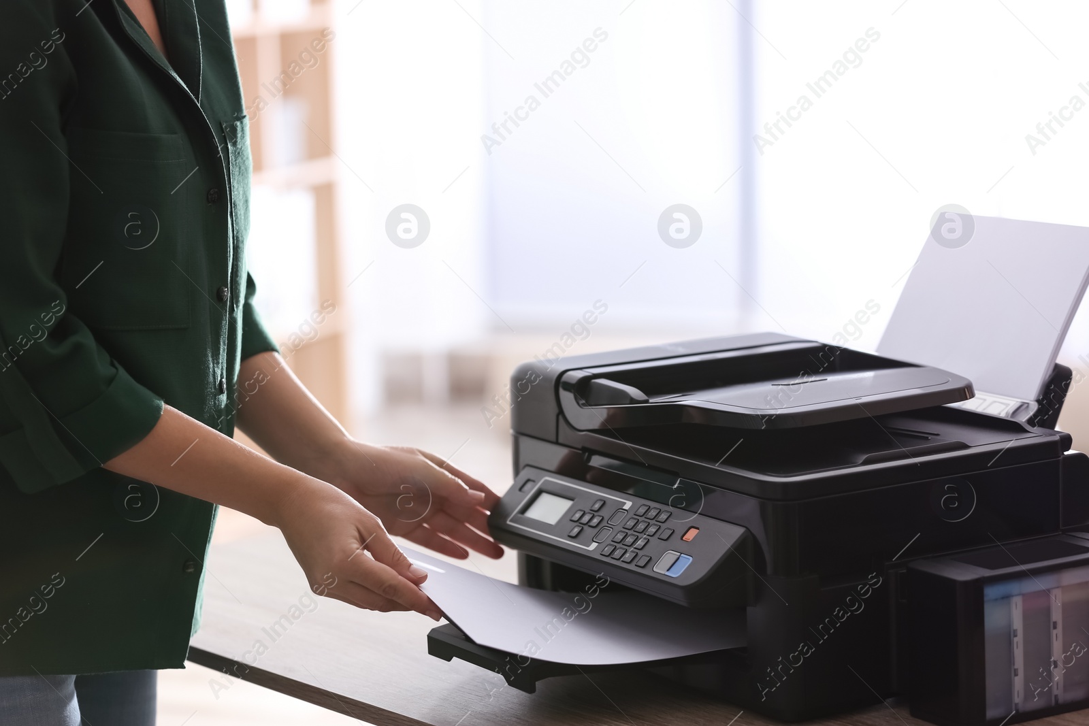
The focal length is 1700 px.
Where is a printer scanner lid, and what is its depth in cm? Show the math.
Position in the image: (749, 384)
Edges: (555, 391), (967, 381)
Apparent size = √((967 − 555)² + (391 − 381)²) = 412 px
Actual size ≈ 32.2 cm
Depth = focal length × actual size ÷ apparent size = 1700 × 32.2 ÷ 412 = 132.9 cm
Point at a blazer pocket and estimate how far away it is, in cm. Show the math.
Position in the image: (128, 231)
Edges: (126, 133), (131, 328)
Apparent size = √((131 − 126)² + (328 − 133)²) = 195 px
Actual size ≈ 13.9 cm
Depth = focal length × actual size ÷ apparent size = 1700 × 13.9 ÷ 195 = 121.2 cm
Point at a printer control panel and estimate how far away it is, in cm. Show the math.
Position in the image: (623, 539)
Edges: (501, 502), (745, 573)
Apparent size = √((745 − 501)² + (573 − 502)²) = 254 px
Actual size ≈ 18.8 cm
Depth = focal length × actual size ÷ apparent size = 1700 × 18.8 ÷ 254 = 125.8 cm
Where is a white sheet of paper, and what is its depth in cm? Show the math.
Position in the image: (575, 620)
Edges: (425, 590), (742, 642)
Apparent size = √((742 − 425)² + (642 − 590)²) = 321 px
Actual size ≈ 23.7 cm
Depth = focal length × actual size ÷ apparent size = 1700 × 23.7 ÷ 321 = 125.5 cm
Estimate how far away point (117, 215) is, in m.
1.193
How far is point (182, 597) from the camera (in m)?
1.272
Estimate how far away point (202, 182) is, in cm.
125.4
